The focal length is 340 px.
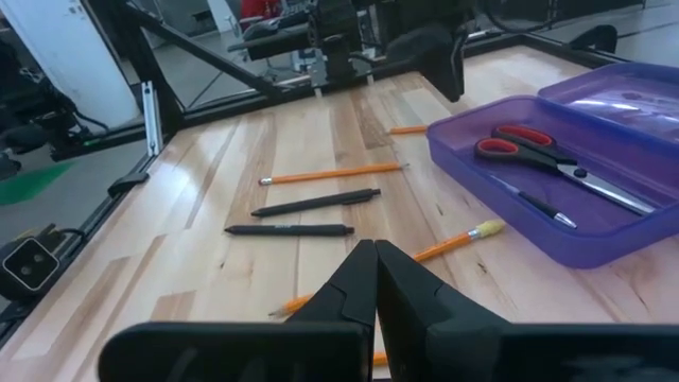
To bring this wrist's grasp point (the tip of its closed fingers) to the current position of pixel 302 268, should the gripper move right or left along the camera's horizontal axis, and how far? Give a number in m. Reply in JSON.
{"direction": "left", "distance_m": 0.045}

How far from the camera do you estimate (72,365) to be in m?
0.270

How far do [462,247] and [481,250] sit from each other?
0.049ft

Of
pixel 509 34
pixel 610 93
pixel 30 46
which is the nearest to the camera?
pixel 610 93

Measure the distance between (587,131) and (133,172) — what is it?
0.640m

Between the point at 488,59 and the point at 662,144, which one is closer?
the point at 662,144

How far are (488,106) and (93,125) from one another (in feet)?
2.666

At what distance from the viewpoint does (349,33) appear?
65.9 cm

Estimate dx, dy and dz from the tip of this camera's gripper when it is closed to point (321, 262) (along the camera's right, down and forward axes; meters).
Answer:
(-0.028, 0.044, 0.197)

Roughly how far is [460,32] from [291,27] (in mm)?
887

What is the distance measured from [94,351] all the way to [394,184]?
313 mm

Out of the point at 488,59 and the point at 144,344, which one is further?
the point at 488,59

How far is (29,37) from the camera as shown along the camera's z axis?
10.382 ft

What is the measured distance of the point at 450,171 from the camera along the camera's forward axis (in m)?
0.365

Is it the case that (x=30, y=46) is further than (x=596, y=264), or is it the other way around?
(x=30, y=46)

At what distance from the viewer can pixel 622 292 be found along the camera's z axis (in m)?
0.223

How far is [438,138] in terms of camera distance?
393 millimetres

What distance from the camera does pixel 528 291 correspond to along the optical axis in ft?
0.781

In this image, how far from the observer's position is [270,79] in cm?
71.5

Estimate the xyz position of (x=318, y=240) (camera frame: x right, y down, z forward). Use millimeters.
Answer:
(-22, 46, 332)

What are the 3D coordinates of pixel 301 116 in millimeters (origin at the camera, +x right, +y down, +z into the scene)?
(-72, -138, 626)

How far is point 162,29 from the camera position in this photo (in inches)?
24.81

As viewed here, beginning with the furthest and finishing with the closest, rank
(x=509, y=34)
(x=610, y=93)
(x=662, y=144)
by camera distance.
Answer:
(x=509, y=34)
(x=610, y=93)
(x=662, y=144)

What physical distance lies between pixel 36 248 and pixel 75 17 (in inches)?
155.54

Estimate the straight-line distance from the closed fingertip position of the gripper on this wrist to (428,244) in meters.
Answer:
0.200

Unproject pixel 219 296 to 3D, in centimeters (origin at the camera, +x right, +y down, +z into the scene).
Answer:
(-10.7, 9.1, 29.9)

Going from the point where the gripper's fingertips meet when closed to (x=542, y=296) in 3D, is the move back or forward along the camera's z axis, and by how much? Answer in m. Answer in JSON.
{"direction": "forward", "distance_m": 0.124}
